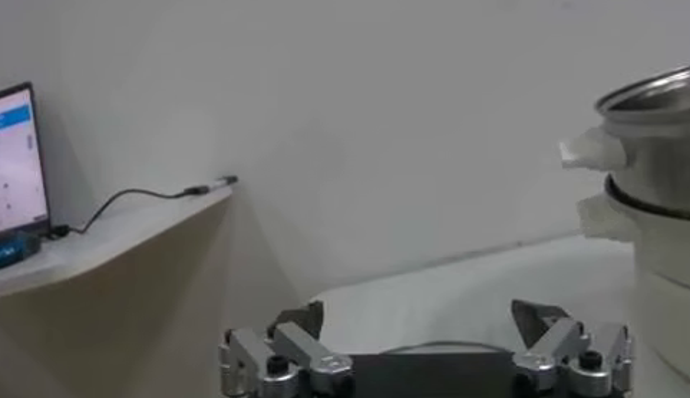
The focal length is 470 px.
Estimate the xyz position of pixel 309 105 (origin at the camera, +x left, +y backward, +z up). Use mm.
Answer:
(52, -722, 141)

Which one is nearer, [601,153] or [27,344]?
[601,153]

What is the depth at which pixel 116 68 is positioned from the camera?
0.777m

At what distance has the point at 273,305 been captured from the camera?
32.40 inches

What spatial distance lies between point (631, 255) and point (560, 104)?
228 millimetres

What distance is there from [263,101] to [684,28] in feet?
1.976

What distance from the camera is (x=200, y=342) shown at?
34.41 inches

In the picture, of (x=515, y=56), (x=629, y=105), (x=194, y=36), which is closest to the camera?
(x=629, y=105)

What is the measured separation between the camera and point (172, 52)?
2.459 ft

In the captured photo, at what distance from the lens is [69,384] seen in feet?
3.156

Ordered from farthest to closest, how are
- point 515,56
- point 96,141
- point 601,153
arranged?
point 96,141 → point 515,56 → point 601,153

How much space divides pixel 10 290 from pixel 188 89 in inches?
15.11

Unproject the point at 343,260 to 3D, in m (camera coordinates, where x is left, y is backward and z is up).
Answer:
(0.000, -0.774, -0.100)

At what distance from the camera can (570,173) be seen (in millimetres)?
660

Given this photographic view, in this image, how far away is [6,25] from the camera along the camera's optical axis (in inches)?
31.48

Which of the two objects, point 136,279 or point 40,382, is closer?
point 136,279

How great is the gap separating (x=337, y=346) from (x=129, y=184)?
46.9cm

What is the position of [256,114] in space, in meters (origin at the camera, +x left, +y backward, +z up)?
(0.135, -0.744, 0.130)

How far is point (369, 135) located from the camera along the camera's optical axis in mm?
713

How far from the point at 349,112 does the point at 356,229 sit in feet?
0.599

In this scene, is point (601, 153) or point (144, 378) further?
point (144, 378)

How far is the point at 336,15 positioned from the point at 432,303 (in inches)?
16.76

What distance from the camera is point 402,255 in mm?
749
